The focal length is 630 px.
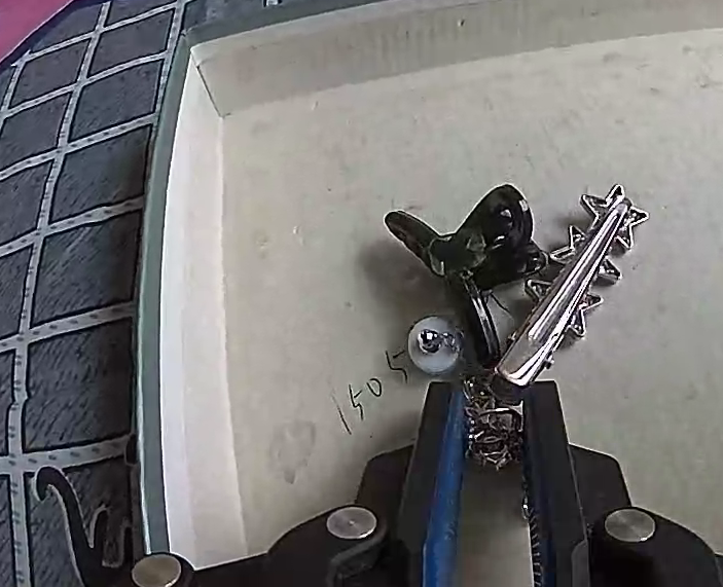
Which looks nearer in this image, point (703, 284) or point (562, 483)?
point (562, 483)

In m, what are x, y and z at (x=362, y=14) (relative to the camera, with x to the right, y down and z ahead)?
(-0.002, -0.083, 0.179)

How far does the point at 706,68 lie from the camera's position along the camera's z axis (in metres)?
0.179

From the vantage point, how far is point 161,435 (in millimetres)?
114

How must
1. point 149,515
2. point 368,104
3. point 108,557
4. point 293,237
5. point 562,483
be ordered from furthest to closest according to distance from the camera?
1. point 368,104
2. point 293,237
3. point 108,557
4. point 149,515
5. point 562,483

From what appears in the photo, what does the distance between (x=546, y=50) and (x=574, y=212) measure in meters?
0.070

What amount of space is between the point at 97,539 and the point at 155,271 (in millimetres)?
67

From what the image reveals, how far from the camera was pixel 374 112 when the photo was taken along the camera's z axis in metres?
0.191

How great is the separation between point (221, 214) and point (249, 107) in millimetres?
42

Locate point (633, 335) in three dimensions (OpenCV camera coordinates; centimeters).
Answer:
(6.2, 1.0, 13.6)

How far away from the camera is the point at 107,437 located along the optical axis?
152 millimetres

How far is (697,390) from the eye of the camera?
0.415ft

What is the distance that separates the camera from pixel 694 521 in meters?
0.112

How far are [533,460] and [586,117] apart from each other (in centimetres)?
12.1

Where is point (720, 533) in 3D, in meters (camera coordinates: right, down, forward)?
(0.071, 0.052, 0.109)

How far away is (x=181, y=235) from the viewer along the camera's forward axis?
0.496ft

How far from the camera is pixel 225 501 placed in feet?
0.428

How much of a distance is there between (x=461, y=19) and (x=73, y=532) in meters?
0.183

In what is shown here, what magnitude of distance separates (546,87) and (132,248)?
13.7 cm

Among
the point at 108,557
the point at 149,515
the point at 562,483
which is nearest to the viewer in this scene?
the point at 562,483

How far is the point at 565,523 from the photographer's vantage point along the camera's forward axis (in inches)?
2.99

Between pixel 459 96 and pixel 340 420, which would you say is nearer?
pixel 340 420
